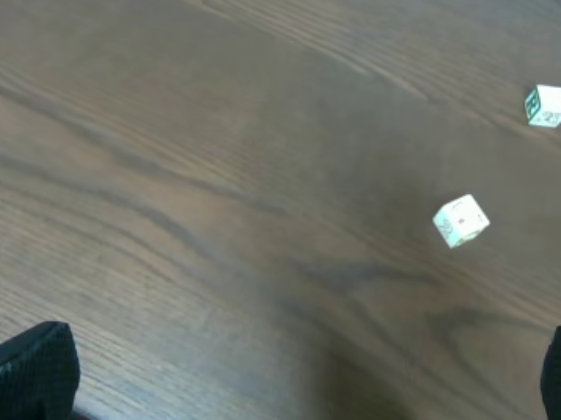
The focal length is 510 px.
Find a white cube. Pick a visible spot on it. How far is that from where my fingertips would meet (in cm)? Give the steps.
Where the fingertips would meet: pixel (301, 349), depth ≈ 9.5 cm
White cube: pixel (461, 221), depth ≈ 42.5 cm
Ahead = object depth - fingertip depth = 42.5 - 9.5 = 33.0 cm
Right of the fingertips ≈ 13.0 cm
Down from the fingertips ≈ 1.0 cm
Straight-line distance = √(ahead² + right² + down²) = √(33.0² + 13.0² + 1.0²) = 35.5 cm
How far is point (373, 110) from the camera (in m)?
0.507
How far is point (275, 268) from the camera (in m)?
0.414
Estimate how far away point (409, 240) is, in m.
0.440
